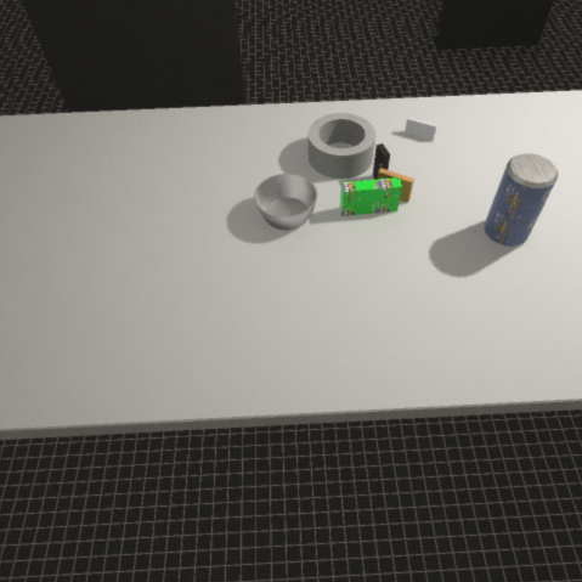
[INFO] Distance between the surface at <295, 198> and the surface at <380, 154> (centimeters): 14.7 centimetres
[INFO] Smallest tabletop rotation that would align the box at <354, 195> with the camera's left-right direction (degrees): 5°
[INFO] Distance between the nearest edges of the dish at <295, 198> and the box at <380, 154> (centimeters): 11.2 centimetres
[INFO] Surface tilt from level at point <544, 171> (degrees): 0°
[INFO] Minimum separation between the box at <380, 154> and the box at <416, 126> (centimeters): 11.9 centimetres
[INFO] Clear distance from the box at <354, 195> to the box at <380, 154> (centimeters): 3.8 centimetres
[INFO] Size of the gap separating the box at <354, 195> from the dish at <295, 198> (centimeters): 3.6 centimetres
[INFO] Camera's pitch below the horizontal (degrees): 53°
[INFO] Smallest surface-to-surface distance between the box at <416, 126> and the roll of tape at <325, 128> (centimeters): 7.5 centimetres
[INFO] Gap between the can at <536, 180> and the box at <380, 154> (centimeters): 16.6 centimetres
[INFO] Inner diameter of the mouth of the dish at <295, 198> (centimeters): 9.0 centimetres
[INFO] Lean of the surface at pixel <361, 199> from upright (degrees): 0°
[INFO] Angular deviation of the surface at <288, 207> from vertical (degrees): 90°
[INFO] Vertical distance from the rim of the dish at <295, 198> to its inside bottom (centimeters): 3.7 centimetres
